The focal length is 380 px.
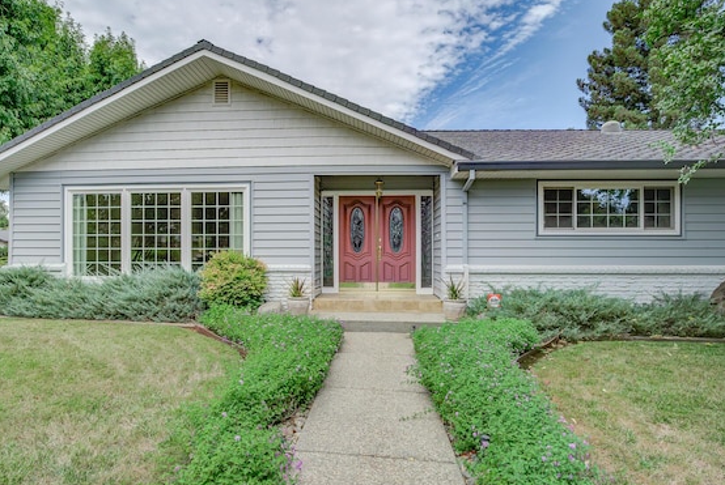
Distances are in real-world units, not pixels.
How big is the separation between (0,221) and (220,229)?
2238 inches

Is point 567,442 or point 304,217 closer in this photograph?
point 567,442

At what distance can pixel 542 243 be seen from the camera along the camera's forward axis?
6.89 meters

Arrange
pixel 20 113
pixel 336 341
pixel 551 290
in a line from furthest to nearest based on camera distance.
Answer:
1. pixel 20 113
2. pixel 551 290
3. pixel 336 341

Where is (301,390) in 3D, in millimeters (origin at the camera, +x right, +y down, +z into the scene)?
(-525, 1269, 3197)

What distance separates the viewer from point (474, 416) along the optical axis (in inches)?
103

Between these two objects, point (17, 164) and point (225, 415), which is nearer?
point (225, 415)

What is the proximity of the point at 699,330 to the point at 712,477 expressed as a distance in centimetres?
406

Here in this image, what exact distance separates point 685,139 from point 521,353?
3.56 metres

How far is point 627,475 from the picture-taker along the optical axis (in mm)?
2368

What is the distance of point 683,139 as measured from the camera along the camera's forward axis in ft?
16.6

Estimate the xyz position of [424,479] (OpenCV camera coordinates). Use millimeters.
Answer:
(377, 1448, 2283)

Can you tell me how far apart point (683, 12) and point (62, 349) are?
861 centimetres

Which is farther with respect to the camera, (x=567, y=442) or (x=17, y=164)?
(x=17, y=164)

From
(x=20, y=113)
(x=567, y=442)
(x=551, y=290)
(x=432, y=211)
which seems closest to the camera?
(x=567, y=442)

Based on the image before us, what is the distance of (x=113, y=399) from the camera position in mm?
3212

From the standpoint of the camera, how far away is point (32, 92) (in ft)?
37.2

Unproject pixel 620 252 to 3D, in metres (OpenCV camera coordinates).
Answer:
(4.59, 0.20, 6.86)

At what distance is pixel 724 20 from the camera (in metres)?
4.55

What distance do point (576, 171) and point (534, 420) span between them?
5.35 m

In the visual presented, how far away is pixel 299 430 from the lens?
2885 millimetres

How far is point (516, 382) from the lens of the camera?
9.67ft

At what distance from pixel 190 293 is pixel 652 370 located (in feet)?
21.0
